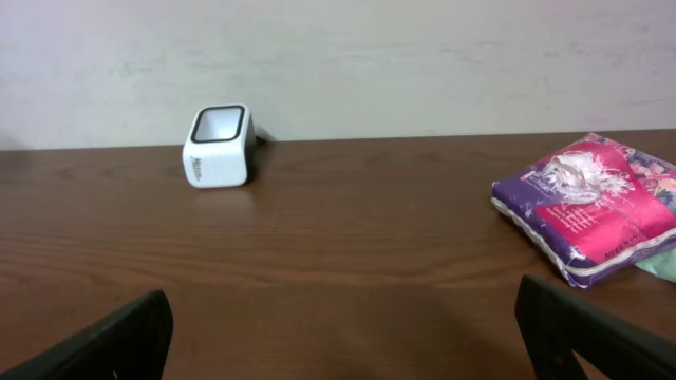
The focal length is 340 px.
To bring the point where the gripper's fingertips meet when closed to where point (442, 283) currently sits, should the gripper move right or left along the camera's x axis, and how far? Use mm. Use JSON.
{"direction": "right", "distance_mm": 99}

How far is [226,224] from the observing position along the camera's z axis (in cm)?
41.7

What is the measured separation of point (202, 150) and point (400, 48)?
0.34 meters

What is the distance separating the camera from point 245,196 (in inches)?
18.50

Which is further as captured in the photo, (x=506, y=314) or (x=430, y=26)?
(x=430, y=26)

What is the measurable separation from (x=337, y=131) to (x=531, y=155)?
0.31 meters

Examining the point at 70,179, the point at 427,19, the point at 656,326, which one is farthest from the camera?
the point at 70,179

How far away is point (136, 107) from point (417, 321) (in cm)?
60.2

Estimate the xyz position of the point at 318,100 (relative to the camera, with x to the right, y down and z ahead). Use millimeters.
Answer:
(-28, -149, 584)

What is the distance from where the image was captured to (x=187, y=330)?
11.43 inches

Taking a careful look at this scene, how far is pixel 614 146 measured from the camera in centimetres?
33.2

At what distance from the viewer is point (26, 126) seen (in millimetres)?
657

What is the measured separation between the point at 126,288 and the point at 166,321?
0.982 ft

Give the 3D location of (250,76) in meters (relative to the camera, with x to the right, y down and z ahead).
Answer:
(-0.140, -0.188, 0.572)

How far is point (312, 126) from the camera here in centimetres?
60.8

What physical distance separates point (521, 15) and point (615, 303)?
41.0 cm

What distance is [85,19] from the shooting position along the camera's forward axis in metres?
0.55

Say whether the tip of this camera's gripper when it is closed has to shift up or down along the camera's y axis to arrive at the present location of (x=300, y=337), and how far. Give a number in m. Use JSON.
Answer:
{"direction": "down", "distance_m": 0.086}

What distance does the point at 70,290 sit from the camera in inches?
13.36

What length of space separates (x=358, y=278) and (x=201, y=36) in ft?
1.51

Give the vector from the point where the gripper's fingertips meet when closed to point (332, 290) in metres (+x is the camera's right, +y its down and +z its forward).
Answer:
(-0.002, 0.060, 0.222)

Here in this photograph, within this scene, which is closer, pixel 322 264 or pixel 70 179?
pixel 322 264

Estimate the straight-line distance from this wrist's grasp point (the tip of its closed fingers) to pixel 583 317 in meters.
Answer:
0.06

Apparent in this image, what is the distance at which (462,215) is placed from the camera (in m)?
0.40

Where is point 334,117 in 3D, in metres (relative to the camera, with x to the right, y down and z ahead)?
(-0.001, -0.123, 0.597)

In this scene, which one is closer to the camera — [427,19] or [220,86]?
[427,19]

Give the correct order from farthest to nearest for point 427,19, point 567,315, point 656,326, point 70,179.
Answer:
point 70,179 → point 427,19 → point 656,326 → point 567,315
